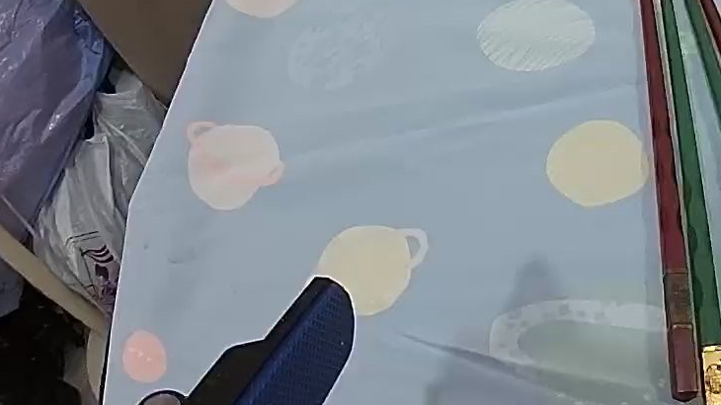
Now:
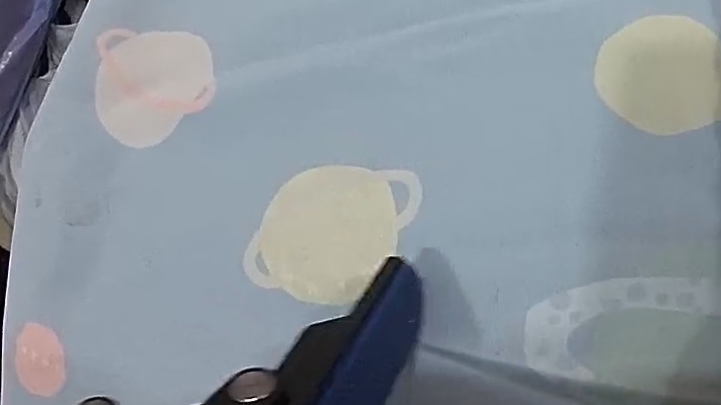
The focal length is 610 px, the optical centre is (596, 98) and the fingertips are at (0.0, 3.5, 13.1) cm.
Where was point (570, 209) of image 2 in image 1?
[526, 254]
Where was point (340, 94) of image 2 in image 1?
[372, 176]
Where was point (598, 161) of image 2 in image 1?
[547, 222]
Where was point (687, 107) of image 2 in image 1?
[611, 186]
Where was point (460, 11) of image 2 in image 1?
[457, 118]
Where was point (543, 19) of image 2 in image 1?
[514, 124]
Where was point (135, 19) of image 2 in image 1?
[216, 114]
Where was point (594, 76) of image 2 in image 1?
[546, 165]
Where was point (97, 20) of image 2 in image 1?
[185, 114]
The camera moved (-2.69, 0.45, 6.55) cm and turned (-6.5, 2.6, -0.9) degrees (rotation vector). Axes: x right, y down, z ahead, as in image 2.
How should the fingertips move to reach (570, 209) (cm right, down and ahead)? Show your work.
In image 1: (526, 254)
Lens distortion: small
With the camera's turn undone = (526, 254) rotated by (6.5, -2.6, 0.9) degrees = (498, 181)
Parallax in x = 498 - 570 = -72 px
Pixels from centre = 498 - 596 = -98 px
Depth = (focal length × move right - pixels from centre × move ahead) / parallax = (610 × (-2.69) - (-98) × 6.55) / (-72) = (-1640.9 - (-641.9)) / (-72) = -999 / (-72) = 13.9 cm
Right of the camera = (x - centre x) × depth / focal length = (570 - 596) × 13.9 / 610 = -0.6 cm
Down from the camera = (y - centre y) × depth / focal length = (209 - 98) × 13.9 / 610 = 2.5 cm
Offset = (right, down, depth) - fingertips = (-0.6, 2.5, 13.9) - (0.0, 3.5, 13.1) = (-0.6, -1.0, 0.8) cm
Between the fingers? maybe
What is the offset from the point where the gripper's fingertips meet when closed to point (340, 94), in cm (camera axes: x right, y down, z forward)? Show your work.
In image 1: (372, 176)
Lens distortion: too large to triangulate
Depth by eye ≈ 14.6 cm
Right of the camera ≈ -6.5 cm
Down from the camera ≈ -0.1 cm
Offset = (right, down, depth) - fingertips = (-6.5, -0.1, 14.6) - (0.0, 3.5, 13.1) = (-6.5, -3.6, 1.5) cm
Between the fingers? no
